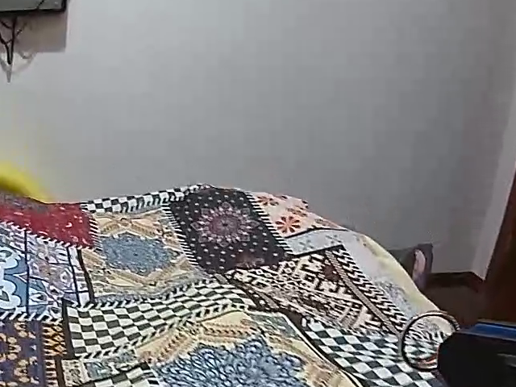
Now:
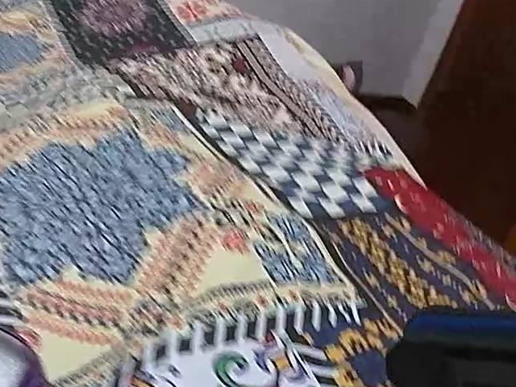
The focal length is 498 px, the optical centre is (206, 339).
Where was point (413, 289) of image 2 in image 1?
out of view
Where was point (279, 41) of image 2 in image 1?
[358, 248]
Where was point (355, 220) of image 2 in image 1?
out of view
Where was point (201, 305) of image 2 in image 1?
out of view
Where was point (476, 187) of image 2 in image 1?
out of view
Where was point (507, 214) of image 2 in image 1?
out of view
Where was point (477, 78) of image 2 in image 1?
out of view
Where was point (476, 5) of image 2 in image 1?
out of view
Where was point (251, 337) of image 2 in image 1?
out of view
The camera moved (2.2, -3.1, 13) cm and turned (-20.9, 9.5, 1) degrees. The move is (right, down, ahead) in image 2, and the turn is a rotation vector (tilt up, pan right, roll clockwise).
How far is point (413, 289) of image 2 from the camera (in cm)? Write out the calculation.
Same point in image 1: out of view, so can't triangulate
Depth by eye ≈ 26.4 cm
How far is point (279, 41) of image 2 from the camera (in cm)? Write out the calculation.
Same point in image 1: (358, 248)
Lens distortion: too large to triangulate
Depth by eye ≈ 55.7 cm
